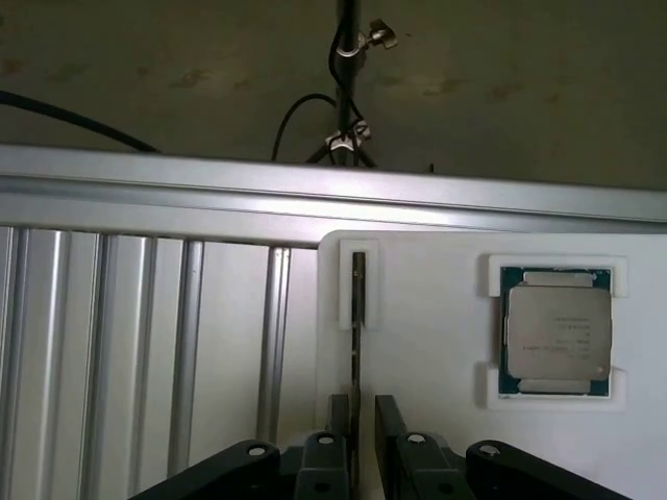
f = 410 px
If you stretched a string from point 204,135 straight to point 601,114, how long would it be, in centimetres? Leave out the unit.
104.1
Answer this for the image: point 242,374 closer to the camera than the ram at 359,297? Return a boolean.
false
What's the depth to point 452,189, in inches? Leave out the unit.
7.4
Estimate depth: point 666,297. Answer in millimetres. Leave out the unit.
178
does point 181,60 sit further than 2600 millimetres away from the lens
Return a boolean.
false
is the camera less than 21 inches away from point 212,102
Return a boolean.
false
